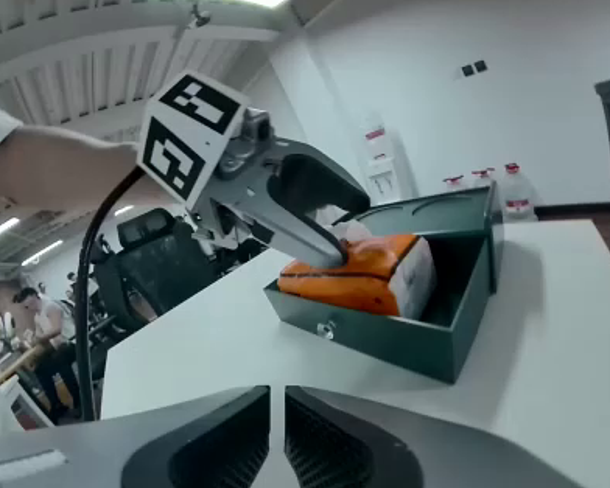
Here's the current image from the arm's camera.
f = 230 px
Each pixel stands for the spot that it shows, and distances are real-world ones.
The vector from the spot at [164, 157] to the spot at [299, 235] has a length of 116 mm.
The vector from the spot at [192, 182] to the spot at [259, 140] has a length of 69 mm.
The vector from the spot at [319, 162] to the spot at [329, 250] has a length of 87 mm.
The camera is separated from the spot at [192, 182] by 156 mm.
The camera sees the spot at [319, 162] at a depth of 211 mm.
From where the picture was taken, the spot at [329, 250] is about 176 mm away.
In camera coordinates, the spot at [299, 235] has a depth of 171 mm.
